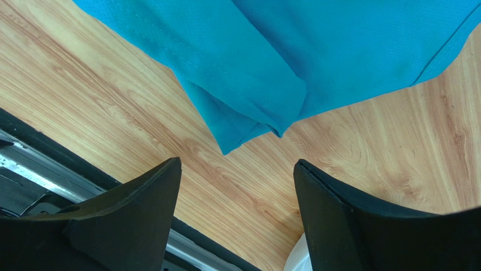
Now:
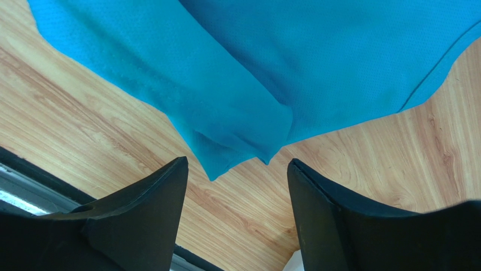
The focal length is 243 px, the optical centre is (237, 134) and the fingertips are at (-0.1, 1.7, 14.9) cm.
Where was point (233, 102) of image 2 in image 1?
[250, 69]
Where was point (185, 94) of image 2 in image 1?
[203, 59]
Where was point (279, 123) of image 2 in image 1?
[292, 97]
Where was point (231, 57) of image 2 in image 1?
[248, 26]
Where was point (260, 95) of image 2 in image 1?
[275, 66]
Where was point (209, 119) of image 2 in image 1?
[226, 85]
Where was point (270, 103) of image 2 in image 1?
[286, 73]
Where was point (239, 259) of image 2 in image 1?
[248, 241]
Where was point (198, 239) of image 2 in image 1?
[208, 219]
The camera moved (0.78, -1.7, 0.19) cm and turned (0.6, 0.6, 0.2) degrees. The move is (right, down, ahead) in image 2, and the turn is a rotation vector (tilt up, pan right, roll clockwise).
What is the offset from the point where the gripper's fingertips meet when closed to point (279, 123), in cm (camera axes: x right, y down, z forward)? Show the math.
In image 1: (292, 97)
Lens distortion: small
With the camera's turn undone = (292, 97) rotated by (-0.6, -0.6, -0.2) degrees = (289, 99)
Shift in y = 99 − 123 = -24 px
Pixels from centre = 99 − 134 = -35 px
Depth = (focal length × move down − pixels from centre × move ahead) / shift = (243 × (-1.7) − (-35) × 0.19) / (-24) = (-413.1 − (-6.65)) / (-24) = -406.45 / (-24) = 16.9 cm
Right of the camera = (x − centre x) × depth / focal length = (279 − 237) × 16.9 / 243 = 2.9 cm
Down from the camera = (y − centre y) × depth / focal length = (123 − 134) × 16.9 / 243 = -0.8 cm
Offset = (right, down, depth) − fingertips = (2.9, -0.8, 16.9) − (-0.1, 1.7, 14.9) = (3.0, -2.5, 2.0) cm
Between the fingers? no
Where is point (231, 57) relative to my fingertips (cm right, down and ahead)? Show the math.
In image 1: (248, 26)
Lens distortion: small
With the camera's turn undone = (248, 26) rotated by (-0.6, -0.6, -0.2) degrees = (245, 29)
Shift in y = 29 − 57 = -28 px
Pixels from centre = 29 − 134 = -105 px
Depth = (focal length × move down − pixels from centre × move ahead) / shift = (243 × (-1.7) − (-105) × 0.19) / (-28) = (-413.1 − (-19.95)) / (-28) = -393.15 / (-28) = 14.0 cm
Right of the camera = (x − centre x) × depth / focal length = (231 − 237) × 14.0 / 243 = -0.3 cm
Down from the camera = (y − centre y) × depth / focal length = (57 − 134) × 14.0 / 243 = -4.4 cm
Offset = (right, down, depth) − fingertips = (-0.3, -4.4, 14.0) − (-0.1, 1.7, 14.9) = (-0.2, -6.1, -0.9) cm
Between the fingers? no
